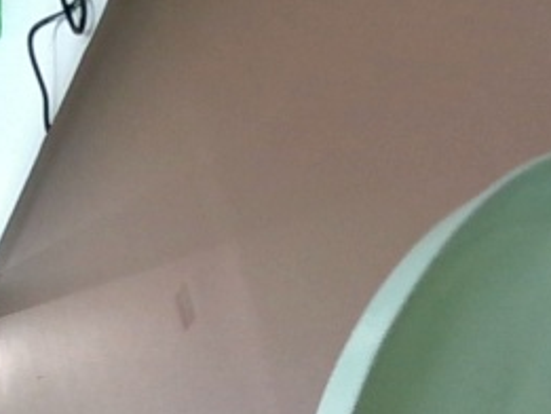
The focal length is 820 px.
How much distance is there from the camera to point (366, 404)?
6.41 inches

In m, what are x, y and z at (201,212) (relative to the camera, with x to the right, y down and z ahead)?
(-0.049, 0.005, 0.570)

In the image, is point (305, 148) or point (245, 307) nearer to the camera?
point (305, 148)

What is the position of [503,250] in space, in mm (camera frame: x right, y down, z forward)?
(51, 10, 179)

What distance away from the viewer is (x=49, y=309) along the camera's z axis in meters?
0.895

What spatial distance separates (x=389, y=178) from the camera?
0.394m

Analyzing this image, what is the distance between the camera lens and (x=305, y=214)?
459 millimetres

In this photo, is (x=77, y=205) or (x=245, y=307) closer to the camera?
(x=245, y=307)

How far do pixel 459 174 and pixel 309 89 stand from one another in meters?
0.126

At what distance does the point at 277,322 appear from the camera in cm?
48.8

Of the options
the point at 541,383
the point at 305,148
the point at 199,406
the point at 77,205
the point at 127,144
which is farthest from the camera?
the point at 77,205

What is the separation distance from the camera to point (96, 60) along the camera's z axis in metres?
0.738

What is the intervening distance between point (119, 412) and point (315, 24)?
0.434 meters

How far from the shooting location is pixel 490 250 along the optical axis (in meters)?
0.177

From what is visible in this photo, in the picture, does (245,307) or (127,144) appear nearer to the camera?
(245,307)

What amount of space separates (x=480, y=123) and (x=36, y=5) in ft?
2.180

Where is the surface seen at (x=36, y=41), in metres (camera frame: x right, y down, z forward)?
(-0.247, -0.171, 0.897)

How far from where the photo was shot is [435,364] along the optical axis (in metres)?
0.174

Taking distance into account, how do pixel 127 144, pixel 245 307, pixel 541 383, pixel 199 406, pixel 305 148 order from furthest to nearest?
pixel 127 144, pixel 199 406, pixel 245 307, pixel 305 148, pixel 541 383

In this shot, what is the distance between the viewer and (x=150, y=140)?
640 mm

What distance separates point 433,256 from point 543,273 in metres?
0.044

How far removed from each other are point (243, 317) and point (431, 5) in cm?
24.4

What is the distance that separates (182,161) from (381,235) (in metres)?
0.230
